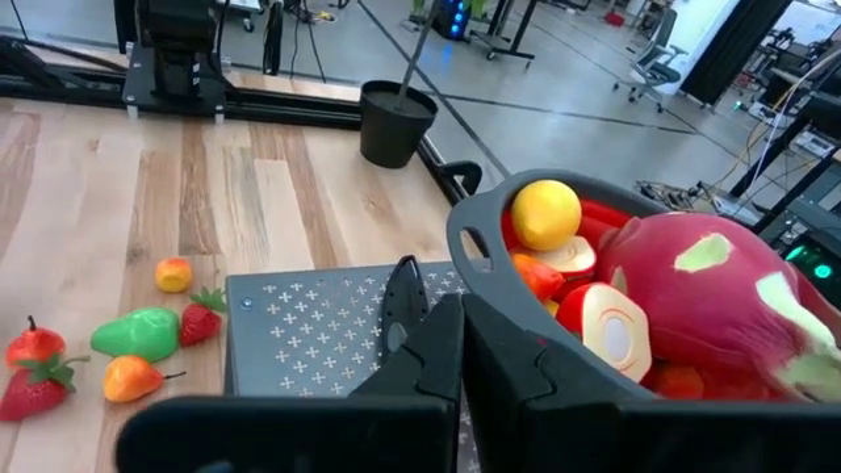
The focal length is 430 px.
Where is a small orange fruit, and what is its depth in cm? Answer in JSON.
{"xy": [174, 271], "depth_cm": 37.9}
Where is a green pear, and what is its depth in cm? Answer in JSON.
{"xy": [141, 334], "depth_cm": 33.3}
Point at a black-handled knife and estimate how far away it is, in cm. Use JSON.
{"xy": [404, 310], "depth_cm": 26.0}
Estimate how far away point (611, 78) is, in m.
5.32
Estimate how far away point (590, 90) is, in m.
5.07
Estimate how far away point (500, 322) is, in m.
0.08
